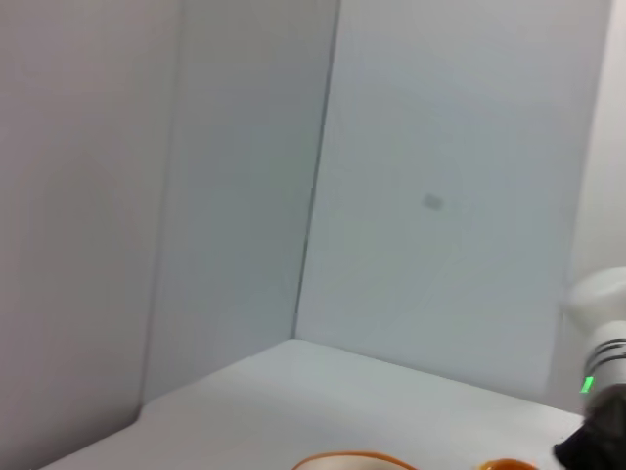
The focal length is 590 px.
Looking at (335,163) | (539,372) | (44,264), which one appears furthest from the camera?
(335,163)

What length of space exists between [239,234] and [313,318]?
11.15 inches

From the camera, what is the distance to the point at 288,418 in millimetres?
689

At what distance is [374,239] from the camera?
0.975 m

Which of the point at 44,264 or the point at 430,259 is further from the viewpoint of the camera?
the point at 430,259

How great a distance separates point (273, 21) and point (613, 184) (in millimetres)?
563

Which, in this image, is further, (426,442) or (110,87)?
(426,442)

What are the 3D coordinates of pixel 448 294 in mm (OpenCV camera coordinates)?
(221, 88, 929)

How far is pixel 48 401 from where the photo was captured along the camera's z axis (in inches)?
21.43

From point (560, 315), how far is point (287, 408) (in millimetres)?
427

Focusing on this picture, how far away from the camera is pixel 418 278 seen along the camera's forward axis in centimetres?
94.7

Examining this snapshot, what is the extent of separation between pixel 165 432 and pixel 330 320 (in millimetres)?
443

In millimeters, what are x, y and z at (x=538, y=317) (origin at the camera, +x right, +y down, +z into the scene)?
(339, 117, 879)

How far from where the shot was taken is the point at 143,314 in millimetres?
644

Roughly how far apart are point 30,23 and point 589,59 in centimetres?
71.8

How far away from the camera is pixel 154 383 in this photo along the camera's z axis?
2.242 feet

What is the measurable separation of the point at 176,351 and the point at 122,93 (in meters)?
0.311

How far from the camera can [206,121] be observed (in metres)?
0.691

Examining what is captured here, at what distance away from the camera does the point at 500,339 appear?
900mm

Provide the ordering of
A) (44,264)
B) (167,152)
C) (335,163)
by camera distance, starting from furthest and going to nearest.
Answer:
(335,163)
(167,152)
(44,264)

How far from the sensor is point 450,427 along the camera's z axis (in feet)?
2.410

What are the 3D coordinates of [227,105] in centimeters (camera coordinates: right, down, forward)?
(-9.6, -16.1, 72.6)

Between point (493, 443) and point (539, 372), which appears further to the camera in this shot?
point (539, 372)
